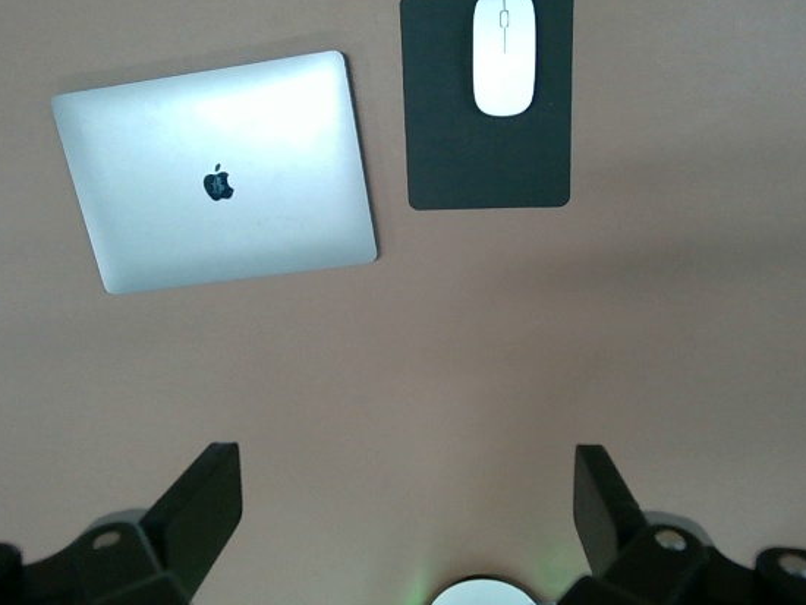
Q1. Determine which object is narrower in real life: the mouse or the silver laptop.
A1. the mouse

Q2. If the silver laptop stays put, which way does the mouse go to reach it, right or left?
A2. left

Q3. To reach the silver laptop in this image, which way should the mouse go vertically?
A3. down

